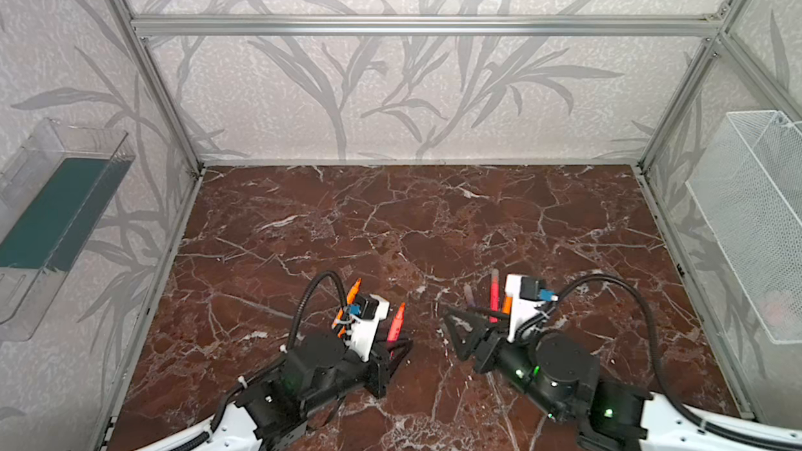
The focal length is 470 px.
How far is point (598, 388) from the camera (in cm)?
60.5
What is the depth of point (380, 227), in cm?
111.0
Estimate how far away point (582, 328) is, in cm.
94.9
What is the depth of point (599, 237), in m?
1.097
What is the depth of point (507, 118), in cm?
118.4
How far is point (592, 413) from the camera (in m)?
0.586
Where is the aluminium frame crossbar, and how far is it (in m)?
(359, 26), 0.975 m
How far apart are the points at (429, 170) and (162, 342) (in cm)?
71.4
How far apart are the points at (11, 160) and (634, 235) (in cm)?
119.3
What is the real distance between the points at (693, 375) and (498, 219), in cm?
48.8
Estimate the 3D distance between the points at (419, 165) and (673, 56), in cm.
62.6
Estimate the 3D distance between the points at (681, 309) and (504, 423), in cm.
45.0
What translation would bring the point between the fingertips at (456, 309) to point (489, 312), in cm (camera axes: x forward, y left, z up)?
0.0, -5.1, -0.5
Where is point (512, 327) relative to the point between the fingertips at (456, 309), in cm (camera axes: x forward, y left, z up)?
-8.5, -6.6, -0.6
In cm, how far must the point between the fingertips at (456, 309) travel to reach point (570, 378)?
22.6
